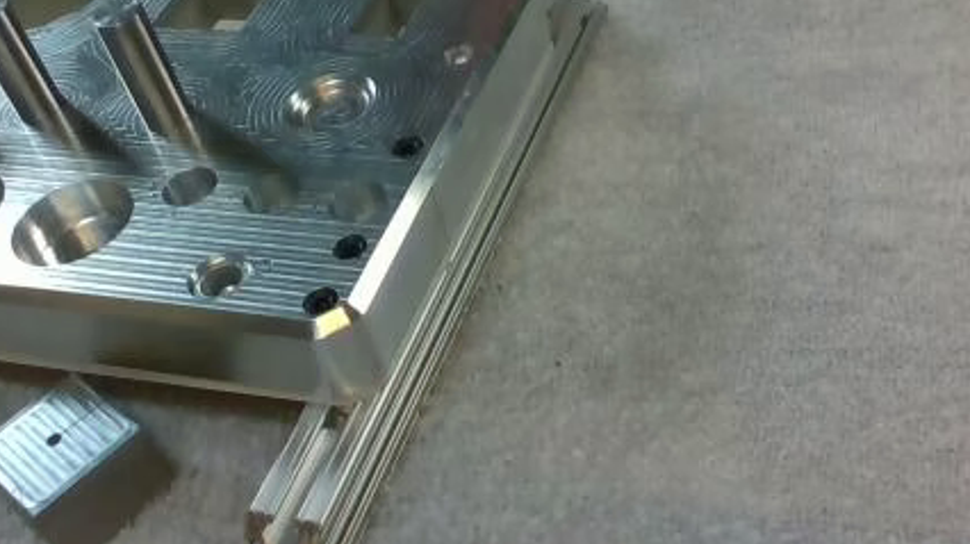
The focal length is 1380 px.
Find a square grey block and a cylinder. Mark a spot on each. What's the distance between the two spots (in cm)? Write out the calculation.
Square grey block: at (69, 458), depth: about 41.5 cm
Cylinder: at (126, 30), depth: about 45.1 cm
Difference in the image plane: about 13.4 cm
Depth difference = 45.1 - 41.5 = 3.6 cm
Distance = sqrt(difference in the image plane^2 + depth difference^2) = sqrt(13.4^2 + 3.6^2) = 13.9 cm
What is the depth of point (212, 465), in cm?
43.9
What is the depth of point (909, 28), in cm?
51.8
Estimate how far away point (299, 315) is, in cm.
39.5
